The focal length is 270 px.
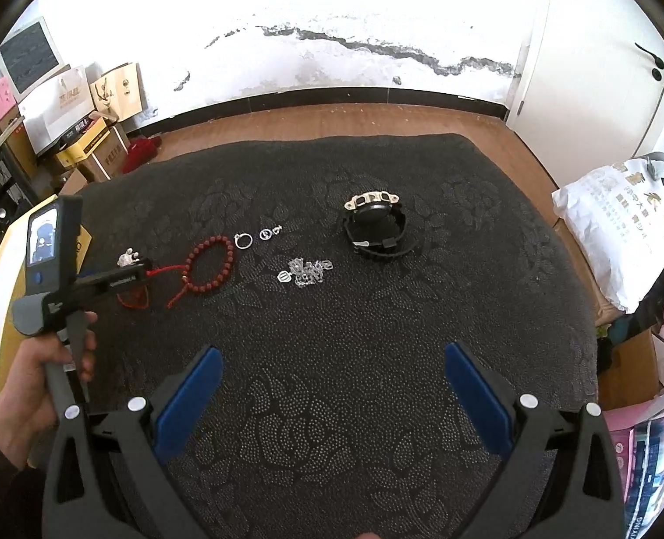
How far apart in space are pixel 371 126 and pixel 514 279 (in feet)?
3.849

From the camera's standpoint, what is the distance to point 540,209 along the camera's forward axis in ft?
2.956

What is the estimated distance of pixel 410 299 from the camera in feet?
0.793

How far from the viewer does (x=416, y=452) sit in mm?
171

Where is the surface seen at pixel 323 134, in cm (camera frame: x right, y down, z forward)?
(-4.2, -63.0, 114.9)

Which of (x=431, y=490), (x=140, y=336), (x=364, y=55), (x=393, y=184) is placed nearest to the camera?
(x=431, y=490)

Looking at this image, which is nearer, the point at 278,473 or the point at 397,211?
the point at 278,473

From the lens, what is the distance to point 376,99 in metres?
1.292

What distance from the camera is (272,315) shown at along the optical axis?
237 mm

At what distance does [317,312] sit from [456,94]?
1639mm

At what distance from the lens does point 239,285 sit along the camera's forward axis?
25.5 centimetres

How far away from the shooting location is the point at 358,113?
4.112ft

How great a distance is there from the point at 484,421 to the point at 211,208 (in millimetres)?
342

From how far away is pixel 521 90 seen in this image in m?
1.008

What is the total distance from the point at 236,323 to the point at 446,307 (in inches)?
7.70

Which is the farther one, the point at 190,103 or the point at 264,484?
the point at 190,103

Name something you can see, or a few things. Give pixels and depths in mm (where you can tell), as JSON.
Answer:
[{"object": "red bead bracelet", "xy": [210, 266]}, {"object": "white bag", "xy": [616, 228]}, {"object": "pendant", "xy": [128, 258], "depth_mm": 273}, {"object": "silver ring", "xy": [242, 240]}, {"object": "black watch", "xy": [376, 228], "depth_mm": 275}]

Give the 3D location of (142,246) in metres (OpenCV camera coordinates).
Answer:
(-0.246, -0.030, 0.287)
